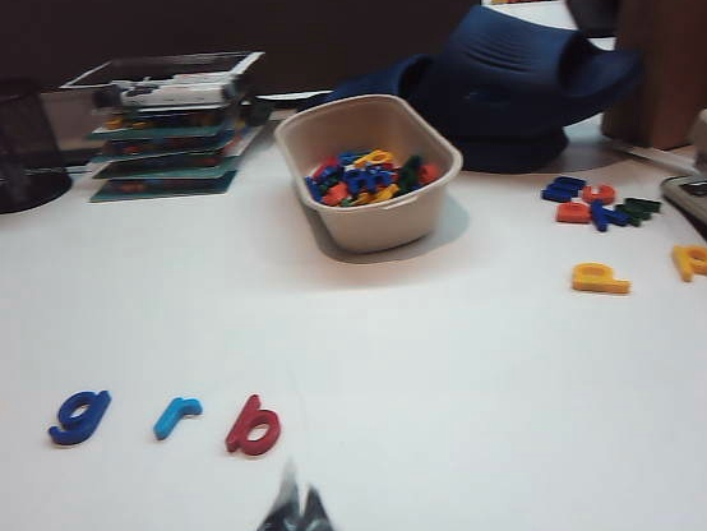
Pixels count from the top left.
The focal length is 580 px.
How far are the point at (640, 382) and the point at (70, 507) from each other in cm?
27.4
How far are the point at (28, 472) and the point at (471, 485) from each other in cm?
20.9
How far are the point at (645, 83) and the point at (377, 246) from each other in cm?
27.5
